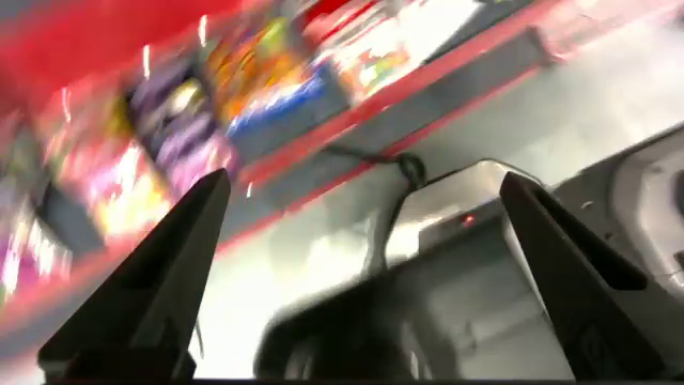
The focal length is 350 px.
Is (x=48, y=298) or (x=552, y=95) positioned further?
(x=552, y=95)

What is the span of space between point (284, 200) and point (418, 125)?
0.442 m

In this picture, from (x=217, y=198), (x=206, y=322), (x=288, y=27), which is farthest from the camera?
(x=206, y=322)

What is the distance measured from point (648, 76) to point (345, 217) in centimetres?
112.7

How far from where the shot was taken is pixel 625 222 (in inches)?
11.39

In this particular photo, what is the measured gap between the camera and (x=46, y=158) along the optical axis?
56.1 centimetres

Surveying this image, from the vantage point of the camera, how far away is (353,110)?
58.7 cm

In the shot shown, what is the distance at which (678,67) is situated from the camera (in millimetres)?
1167

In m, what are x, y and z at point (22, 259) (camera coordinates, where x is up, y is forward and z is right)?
(-0.109, 0.608, -0.553)

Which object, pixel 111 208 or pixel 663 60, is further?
pixel 663 60

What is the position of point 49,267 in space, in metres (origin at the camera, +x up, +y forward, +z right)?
(-0.124, 0.609, -0.508)

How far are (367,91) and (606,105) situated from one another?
3.398 ft

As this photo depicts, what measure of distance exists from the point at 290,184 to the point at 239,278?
0.339 m

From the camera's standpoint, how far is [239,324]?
3.521 feet

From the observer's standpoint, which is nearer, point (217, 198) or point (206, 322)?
point (217, 198)

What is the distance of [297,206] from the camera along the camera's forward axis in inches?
39.21

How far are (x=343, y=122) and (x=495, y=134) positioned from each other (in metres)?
0.734

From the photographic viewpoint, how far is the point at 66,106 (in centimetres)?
54.4

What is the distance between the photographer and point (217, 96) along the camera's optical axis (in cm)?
54.4

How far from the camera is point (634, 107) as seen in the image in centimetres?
116.2

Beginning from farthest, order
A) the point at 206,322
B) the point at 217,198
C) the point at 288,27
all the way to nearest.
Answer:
the point at 206,322, the point at 288,27, the point at 217,198

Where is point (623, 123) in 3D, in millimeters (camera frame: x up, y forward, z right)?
(248, 1161, 959)

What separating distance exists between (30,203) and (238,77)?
0.425 m
